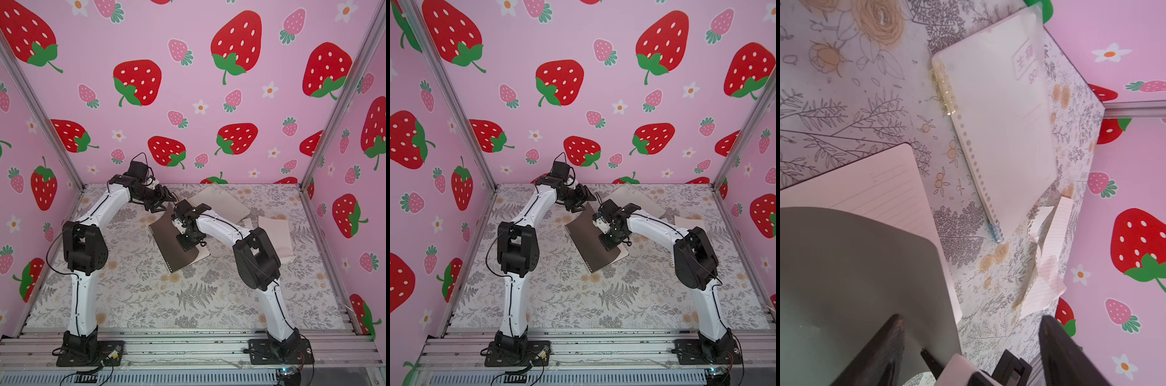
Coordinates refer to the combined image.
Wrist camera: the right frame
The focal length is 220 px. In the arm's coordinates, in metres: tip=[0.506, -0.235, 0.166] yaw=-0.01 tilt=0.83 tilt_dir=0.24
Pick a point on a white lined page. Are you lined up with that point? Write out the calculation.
White lined page: at (882, 190)
Going straight down, the gripper lands at: (859, 229)
Error right in the image ≈ 0.024 m
Error up in the image ≈ 0.028 m
Image right, in the arm's axes = (cos(yaw), sin(yaw)) = (cos(-0.01), sin(-0.01)) = (1.000, -0.010)
Image up, in the arm's axes = (-sin(yaw), cos(yaw)) = (0.010, 1.000)
Move = error right * image right + error up * image up = 0.024 * (1.000, -0.010) + 0.028 * (0.010, 1.000) = (0.024, 0.028) m
Target = tip + move = (0.506, -0.235) + (0.024, 0.028) = (0.530, -0.207) m
Distance to move = sqrt(0.024^2 + 0.028^2) = 0.037 m
Lined up (within 0.02 m)? 0.037 >= 0.02, so no
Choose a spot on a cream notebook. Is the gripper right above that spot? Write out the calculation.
Cream notebook: at (1006, 134)
Going straight down, the gripper lands at: (859, 229)
Error right in the image ≈ 0.189 m
Error up in the image ≈ 0.074 m
Image right, in the arm's axes = (cos(yaw), sin(yaw)) = (cos(-0.01), sin(-0.01)) = (1.000, -0.010)
Image up, in the arm's axes = (-sin(yaw), cos(yaw)) = (0.010, 1.000)
Move = error right * image right + error up * image up = 0.189 * (1.000, -0.010) + 0.074 * (0.010, 1.000) = (0.190, 0.072) m
Target = tip + move = (0.506, -0.235) + (0.190, 0.072) = (0.696, -0.163) m
Distance to move = sqrt(0.190^2 + 0.072^2) = 0.203 m
Lined up (within 0.02 m)? 0.203 >= 0.02, so no
